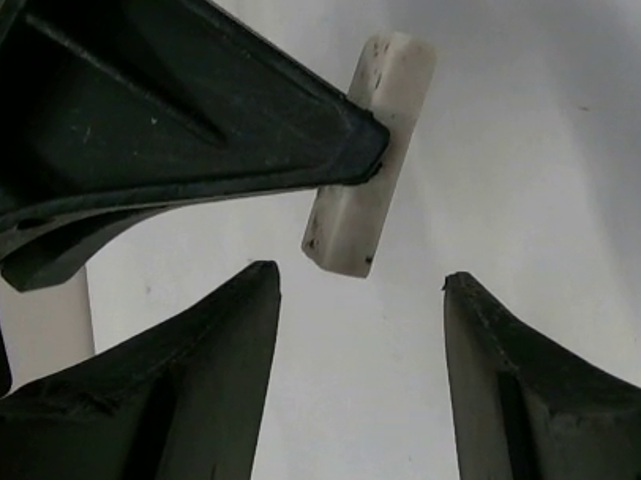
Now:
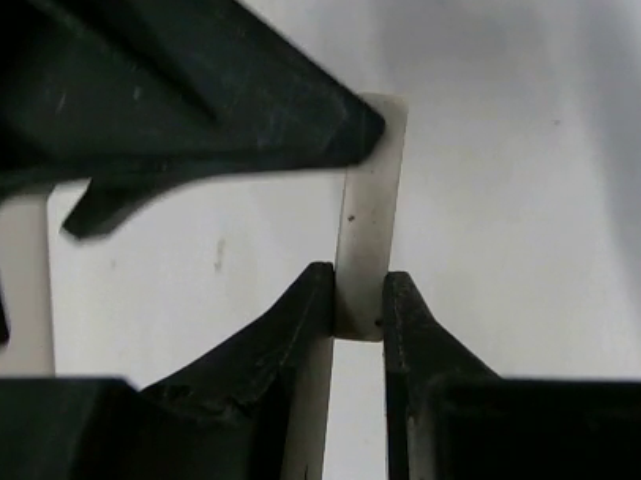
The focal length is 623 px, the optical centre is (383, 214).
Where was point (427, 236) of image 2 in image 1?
[453, 239]
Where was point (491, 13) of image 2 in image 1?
[505, 0]
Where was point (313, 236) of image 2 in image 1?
hidden
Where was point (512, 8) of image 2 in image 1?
out of view
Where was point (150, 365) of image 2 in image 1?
hidden
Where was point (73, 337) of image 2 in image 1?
hidden
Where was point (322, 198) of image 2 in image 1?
hidden
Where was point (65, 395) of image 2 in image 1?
on the gripper
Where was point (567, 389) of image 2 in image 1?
on the gripper
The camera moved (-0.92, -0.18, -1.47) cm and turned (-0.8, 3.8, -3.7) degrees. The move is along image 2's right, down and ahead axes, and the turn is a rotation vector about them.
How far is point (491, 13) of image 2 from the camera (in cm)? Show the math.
In image 1: (505, 0)
Lens distortion: small
With the camera's turn undone = (505, 0) rotated by (0.8, -3.8, 3.7) degrees = (477, 0)
Disparity in x = 477 − 491 = -14 px
Pixels from centre = 477 − 383 = 94 px
Depth = (focal length × move right − pixels from centre × move ahead) / disparity = (623 × (-0.92) − 94 × (-1.47)) / (-14) = (-573.16 − (-138.18)) / (-14) = -434.98 / (-14) = 31.1 cm
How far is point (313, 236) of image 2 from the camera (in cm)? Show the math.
In image 1: hidden, so can't triangulate
Depth by eye ≈ 39.4 cm
